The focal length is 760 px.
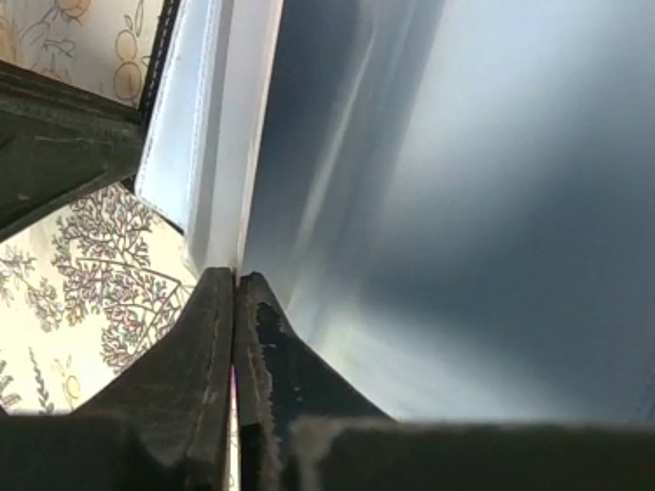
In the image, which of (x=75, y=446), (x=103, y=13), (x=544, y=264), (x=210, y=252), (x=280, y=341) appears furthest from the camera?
(x=103, y=13)

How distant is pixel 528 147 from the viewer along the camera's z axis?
0.424ft

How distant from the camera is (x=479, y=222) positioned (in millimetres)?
136

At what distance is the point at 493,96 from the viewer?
5.18 inches

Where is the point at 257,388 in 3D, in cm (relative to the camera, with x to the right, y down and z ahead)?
(-0.8, 1.6, 8.7)

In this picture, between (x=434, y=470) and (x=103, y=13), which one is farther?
(x=103, y=13)

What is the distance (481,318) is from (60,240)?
6.04 inches

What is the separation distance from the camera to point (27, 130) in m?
0.18

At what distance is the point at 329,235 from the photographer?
6.10 inches

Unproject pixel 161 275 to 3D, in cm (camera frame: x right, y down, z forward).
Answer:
(-4.7, 0.8, 20.9)

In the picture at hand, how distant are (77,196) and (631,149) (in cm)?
13.3

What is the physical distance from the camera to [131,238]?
0.708 ft

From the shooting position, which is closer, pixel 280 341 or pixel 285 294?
pixel 280 341

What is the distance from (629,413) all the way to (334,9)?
8.7 centimetres

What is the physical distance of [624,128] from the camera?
0.12m

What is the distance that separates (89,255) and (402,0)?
0.14m

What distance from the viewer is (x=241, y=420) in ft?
0.26

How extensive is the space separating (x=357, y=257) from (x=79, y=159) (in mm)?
82

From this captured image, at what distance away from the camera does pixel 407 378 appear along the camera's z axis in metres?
0.15

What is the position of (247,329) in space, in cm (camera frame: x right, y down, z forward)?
(-1.2, 1.2, 10.8)

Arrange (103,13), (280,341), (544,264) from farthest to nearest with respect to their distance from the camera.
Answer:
(103,13) → (544,264) → (280,341)

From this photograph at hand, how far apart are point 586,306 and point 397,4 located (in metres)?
0.06

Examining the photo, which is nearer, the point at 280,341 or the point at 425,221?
the point at 280,341
